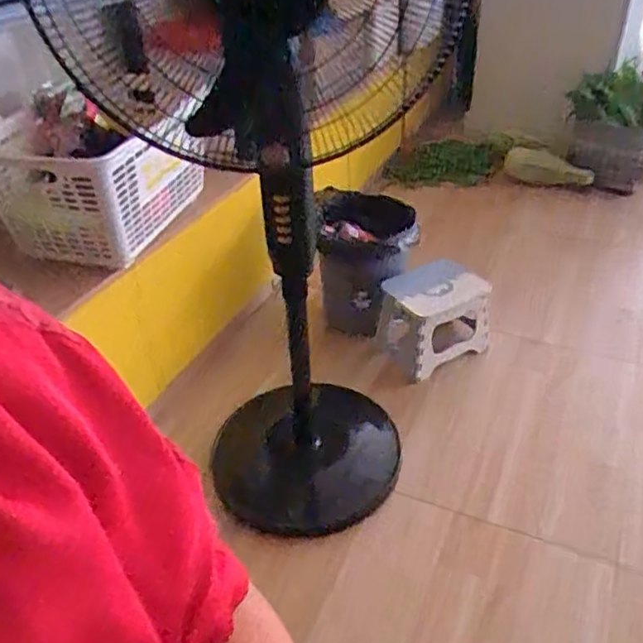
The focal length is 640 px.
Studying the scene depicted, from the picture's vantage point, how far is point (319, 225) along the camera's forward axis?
142.5cm

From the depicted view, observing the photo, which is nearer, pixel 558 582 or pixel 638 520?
pixel 558 582

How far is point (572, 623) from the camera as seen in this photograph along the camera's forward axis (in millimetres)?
1010

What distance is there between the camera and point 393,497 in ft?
4.123

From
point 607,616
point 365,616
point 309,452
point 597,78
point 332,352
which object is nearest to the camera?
point 607,616

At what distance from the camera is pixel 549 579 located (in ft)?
3.493

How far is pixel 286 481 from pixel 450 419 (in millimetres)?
408

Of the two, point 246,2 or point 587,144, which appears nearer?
point 246,2

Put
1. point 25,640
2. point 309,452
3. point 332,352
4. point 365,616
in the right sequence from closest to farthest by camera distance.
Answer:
point 25,640 < point 365,616 < point 309,452 < point 332,352

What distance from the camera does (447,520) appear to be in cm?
119.9

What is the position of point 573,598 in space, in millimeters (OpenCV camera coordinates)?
(421, 463, 1030)

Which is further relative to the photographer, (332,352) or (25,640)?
(332,352)

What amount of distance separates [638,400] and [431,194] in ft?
3.776

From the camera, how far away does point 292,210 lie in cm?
95.9

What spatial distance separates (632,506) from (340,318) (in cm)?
74.7

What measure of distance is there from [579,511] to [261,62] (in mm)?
1018

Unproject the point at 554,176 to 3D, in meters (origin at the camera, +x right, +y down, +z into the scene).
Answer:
(0.735, -0.457, 1.980)

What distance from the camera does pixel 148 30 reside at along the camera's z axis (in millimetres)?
752

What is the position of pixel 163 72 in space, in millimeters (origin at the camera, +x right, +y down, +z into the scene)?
(-189, -299, 784)

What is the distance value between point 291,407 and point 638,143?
4.598 ft

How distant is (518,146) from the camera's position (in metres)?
2.073

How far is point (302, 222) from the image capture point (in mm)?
967

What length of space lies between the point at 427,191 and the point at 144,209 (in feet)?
4.027
